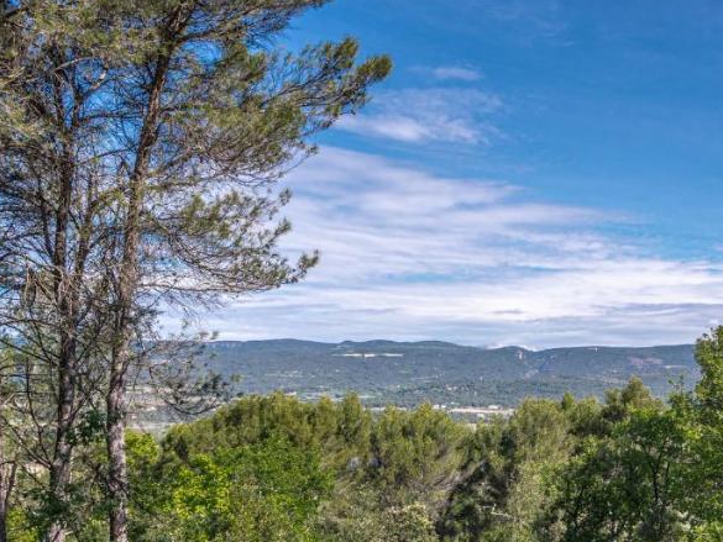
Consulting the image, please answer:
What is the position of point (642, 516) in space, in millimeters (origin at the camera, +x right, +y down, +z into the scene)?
(9921, 8779, 20840)

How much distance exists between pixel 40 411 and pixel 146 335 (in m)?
2.59

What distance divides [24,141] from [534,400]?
39.9 metres

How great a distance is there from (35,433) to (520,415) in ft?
121

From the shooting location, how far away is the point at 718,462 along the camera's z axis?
6.31m

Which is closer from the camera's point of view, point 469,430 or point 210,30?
point 210,30

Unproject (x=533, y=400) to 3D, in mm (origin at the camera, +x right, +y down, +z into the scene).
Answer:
(12551, 9474, 45161)

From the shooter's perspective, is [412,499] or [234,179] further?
[412,499]

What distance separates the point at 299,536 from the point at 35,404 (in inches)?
389

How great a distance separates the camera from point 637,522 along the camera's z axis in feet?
72.0

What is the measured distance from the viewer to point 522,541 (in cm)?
2396

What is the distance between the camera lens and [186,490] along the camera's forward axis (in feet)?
61.8

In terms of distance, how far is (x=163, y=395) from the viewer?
491 inches

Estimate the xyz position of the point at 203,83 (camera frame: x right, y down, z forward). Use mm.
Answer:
(-2486, -3152, 12708)

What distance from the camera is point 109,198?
11.8 metres

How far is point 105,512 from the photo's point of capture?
22.8ft

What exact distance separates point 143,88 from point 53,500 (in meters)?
7.98

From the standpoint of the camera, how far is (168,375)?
12.6 m

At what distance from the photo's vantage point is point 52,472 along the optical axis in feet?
32.0

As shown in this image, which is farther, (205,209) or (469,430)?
(469,430)

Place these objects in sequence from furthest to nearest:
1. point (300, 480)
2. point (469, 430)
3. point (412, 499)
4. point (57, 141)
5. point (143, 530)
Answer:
point (469, 430), point (412, 499), point (300, 480), point (57, 141), point (143, 530)

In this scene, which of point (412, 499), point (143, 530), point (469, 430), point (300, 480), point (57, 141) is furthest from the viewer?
point (469, 430)

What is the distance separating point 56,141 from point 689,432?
10.3 metres
